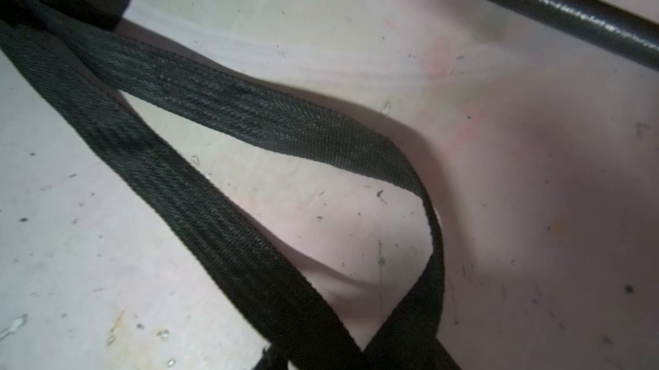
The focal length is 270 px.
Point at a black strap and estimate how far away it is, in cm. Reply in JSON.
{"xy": [75, 61], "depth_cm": 12.6}
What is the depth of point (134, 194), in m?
0.122
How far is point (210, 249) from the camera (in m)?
0.111
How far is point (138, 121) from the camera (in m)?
0.123
